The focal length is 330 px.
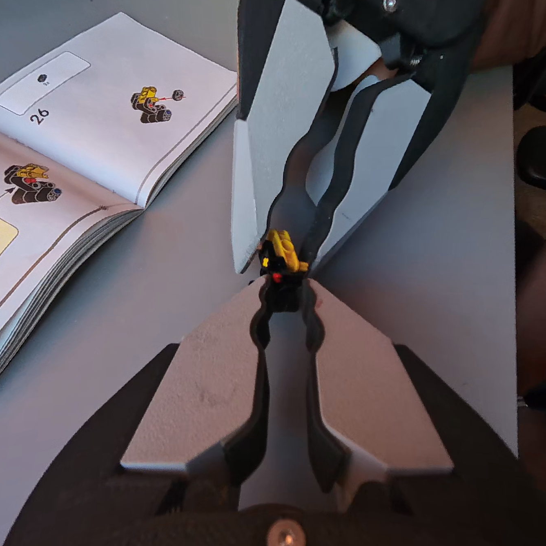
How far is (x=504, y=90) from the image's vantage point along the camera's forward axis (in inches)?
10.86

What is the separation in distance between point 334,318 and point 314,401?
1.34 inches

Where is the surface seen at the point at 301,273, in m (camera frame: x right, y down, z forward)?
(0.014, 0.002, 0.150)

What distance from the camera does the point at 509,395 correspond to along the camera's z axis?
15.8 centimetres

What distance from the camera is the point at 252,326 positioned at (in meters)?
0.101

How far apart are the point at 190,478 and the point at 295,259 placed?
10.6 centimetres

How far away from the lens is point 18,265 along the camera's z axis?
0.139 metres

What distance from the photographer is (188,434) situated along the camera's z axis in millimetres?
67

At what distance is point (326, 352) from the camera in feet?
0.293

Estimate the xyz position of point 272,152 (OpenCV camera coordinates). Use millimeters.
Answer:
(1, -45, 136)

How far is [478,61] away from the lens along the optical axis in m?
0.269

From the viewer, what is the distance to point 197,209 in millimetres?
188

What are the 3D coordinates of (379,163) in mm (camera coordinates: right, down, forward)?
(47, -46, 148)

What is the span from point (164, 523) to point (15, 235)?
14.0 cm

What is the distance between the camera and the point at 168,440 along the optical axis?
6.6cm
